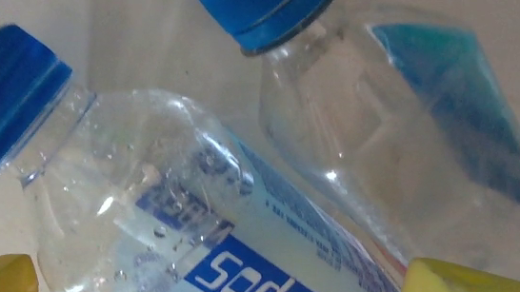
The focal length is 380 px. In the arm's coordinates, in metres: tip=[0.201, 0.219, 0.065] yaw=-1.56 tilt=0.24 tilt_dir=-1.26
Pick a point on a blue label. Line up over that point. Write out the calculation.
Blue label: pixel (233, 274)
Where the gripper would land: (221, 274)
Error right in the picture ≈ 0.002 m
Error up in the picture ≈ 0.005 m
Picture right, in the arm's axes = (cos(yaw), sin(yaw)) = (cos(-1.56), sin(-1.56)) = (0.011, -1.000)
Picture up, in the arm's axes = (-sin(yaw), cos(yaw)) = (1.000, 0.011)
Move = error right * picture right + error up * picture up = 0.002 * (0.011, -1.000) + 0.005 * (1.000, 0.011) = (0.005, -0.002) m
Goal = tip + move = (0.201, 0.219) + (0.005, -0.002) = (0.206, 0.217) m
Length of the move = sqrt(0.005^2 + (-0.002)^2) = 0.005 m
Lined up before the move (within 0.02 m)? 0.005 < 0.02, so yes
